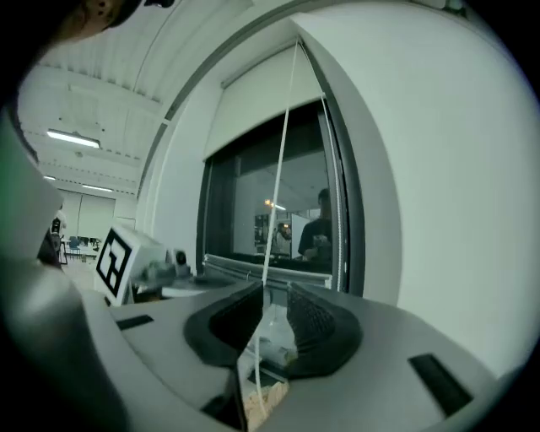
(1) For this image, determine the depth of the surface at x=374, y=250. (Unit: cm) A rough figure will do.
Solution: 24 centimeters
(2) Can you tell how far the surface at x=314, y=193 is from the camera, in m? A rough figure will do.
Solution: 0.40 meters
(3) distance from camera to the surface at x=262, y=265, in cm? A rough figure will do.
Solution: 46 centimeters
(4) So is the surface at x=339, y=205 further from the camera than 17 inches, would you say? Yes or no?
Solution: no
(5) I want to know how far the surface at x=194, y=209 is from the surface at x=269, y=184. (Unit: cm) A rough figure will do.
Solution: 48 centimeters
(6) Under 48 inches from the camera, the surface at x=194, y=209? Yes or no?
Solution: yes
